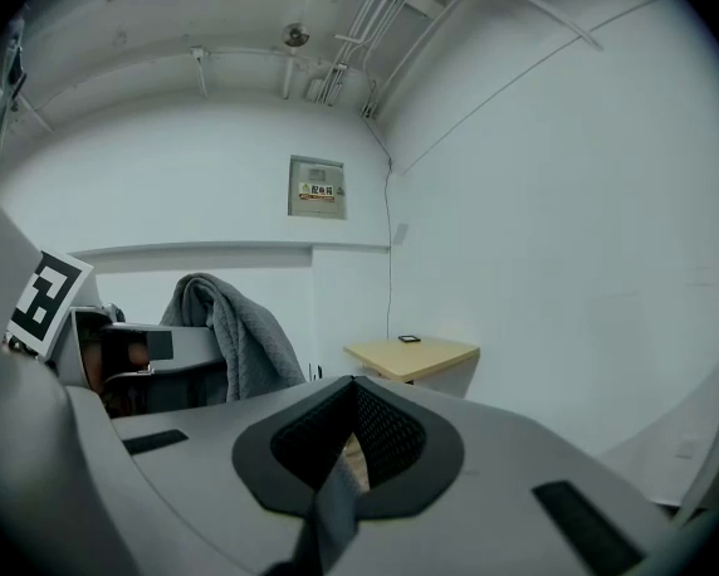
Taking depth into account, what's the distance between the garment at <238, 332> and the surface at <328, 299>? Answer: 4.0 ft
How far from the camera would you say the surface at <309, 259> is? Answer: 4.4 ft
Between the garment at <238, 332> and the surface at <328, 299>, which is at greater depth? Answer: the surface at <328, 299>
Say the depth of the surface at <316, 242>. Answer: 4.1 ft
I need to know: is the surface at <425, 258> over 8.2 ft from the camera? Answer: nope
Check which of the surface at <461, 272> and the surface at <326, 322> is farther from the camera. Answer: the surface at <326, 322>
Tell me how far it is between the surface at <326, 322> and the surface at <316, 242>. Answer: 1.8 ft
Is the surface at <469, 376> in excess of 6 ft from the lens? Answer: nope
